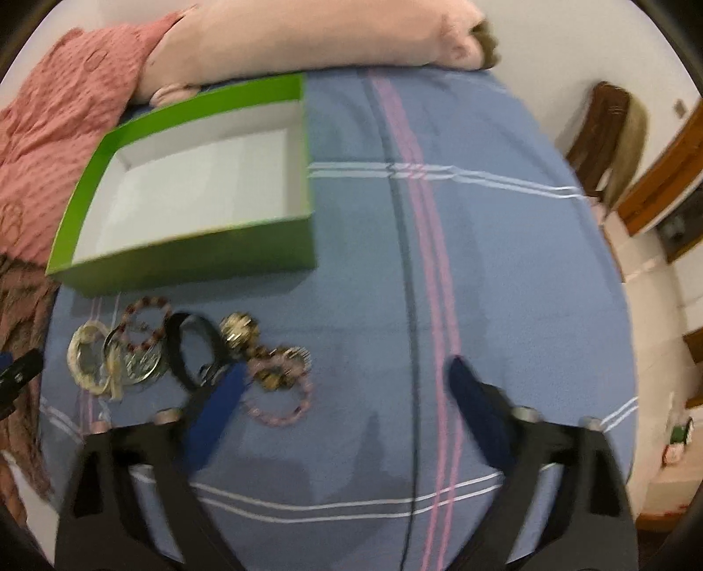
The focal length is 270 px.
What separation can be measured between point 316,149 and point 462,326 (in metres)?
0.238

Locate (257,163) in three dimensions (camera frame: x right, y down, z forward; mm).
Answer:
(-99, -136, 264)

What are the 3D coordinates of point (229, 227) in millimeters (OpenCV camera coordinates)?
(-72, -37, 152)

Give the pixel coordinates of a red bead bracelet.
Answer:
(144,304)

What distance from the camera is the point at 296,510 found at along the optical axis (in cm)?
15.2

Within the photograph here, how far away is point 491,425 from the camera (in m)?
0.068

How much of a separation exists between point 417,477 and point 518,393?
114mm

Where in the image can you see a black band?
(189, 346)

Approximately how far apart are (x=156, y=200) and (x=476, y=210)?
0.360 m

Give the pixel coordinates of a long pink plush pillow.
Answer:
(307, 39)

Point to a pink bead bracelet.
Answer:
(281, 395)

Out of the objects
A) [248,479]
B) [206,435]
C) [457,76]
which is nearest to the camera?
[206,435]

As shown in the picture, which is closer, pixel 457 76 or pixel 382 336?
pixel 382 336

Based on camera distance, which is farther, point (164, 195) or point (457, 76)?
point (457, 76)

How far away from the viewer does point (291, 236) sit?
174 mm

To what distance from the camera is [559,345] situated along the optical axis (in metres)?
0.207

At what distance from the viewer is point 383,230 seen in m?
0.242

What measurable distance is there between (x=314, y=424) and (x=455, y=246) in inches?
7.75

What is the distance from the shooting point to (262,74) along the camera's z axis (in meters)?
0.331

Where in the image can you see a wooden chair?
(606,131)

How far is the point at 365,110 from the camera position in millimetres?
311

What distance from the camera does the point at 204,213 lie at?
239 millimetres
